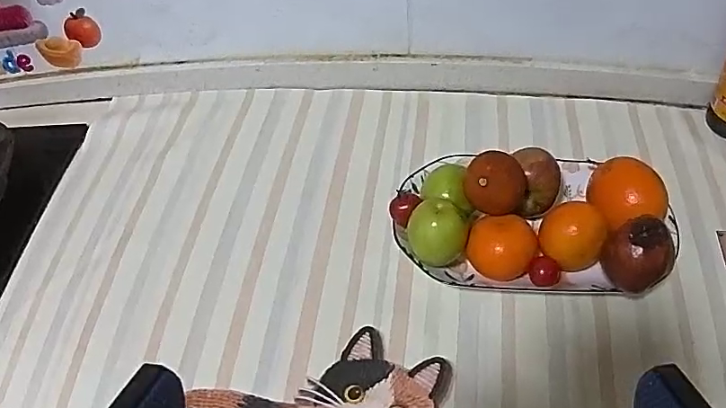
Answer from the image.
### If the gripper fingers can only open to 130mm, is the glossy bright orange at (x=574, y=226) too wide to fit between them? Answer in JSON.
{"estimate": false}

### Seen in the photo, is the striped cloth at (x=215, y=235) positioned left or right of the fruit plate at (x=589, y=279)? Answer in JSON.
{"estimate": "left"}

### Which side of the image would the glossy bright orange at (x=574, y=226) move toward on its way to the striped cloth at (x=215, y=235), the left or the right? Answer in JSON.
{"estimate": "left"}

